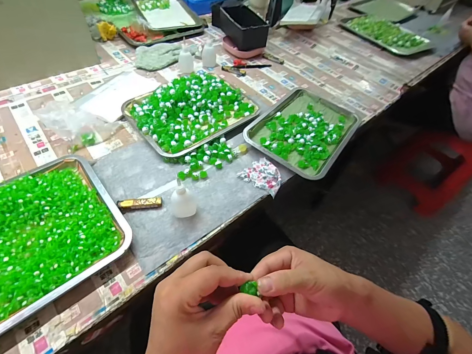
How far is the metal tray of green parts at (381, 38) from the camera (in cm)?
87.2
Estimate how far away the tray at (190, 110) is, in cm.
59.6
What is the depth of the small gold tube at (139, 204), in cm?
44.0
